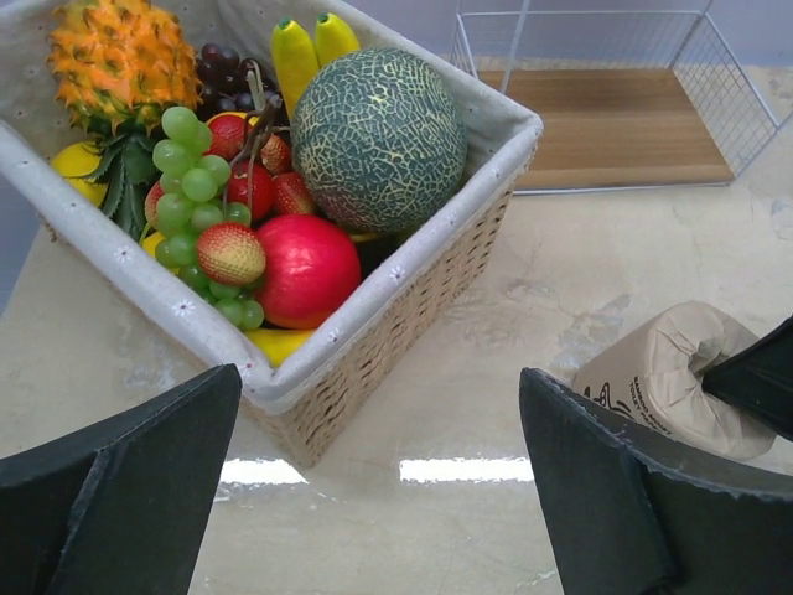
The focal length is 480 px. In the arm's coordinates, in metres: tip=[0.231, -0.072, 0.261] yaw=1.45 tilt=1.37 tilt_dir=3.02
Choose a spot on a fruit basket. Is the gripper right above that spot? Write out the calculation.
Fruit basket: at (317, 412)
Where the gripper would land: (379, 501)
Offset right in the picture ≈ -0.040 m
Offset up in the picture ≈ 0.041 m
Picture right, in the arm's axes = (cos(yaw), sin(yaw)) = (cos(1.45), sin(1.45)) = (0.121, 0.993)
Picture up, in the arm's axes = (-sin(yaw), cos(yaw)) = (-0.993, 0.121)
Move = offset right × picture right + offset up × picture up = -0.040 × (0.121, 0.993) + 0.041 × (-0.993, 0.121) = (-0.046, -0.035) m
Target = tip + move = (0.231, -0.072) + (-0.046, -0.035) = (0.185, -0.107) m
Length of the move = √((-0.046)² + (-0.035)²) = 0.058 m
Lined up (within 0.02 m)? 0.058 ≥ 0.02, so no
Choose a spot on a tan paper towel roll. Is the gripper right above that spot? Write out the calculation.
Tan paper towel roll: at (646, 377)
Where the gripper would land: (379, 501)
Offset right in the picture ≈ 0.164 m
Offset up in the picture ≈ 0.055 m
Picture right, in the arm's axes = (cos(yaw), sin(yaw)) = (cos(1.45), sin(1.45)) = (0.121, 0.993)
Picture up, in the arm's axes = (-sin(yaw), cos(yaw)) = (-0.993, 0.121)
Move = offset right × picture right + offset up × picture up = 0.164 × (0.121, 0.993) + 0.055 × (-0.993, 0.121) = (-0.035, 0.170) m
Target = tip + move = (0.231, -0.072) + (-0.035, 0.170) = (0.196, 0.098) m
Length of the move = √((-0.035)² + 0.170²) = 0.174 m
Lined up (within 0.02 m)? 0.174 ≥ 0.02, so no
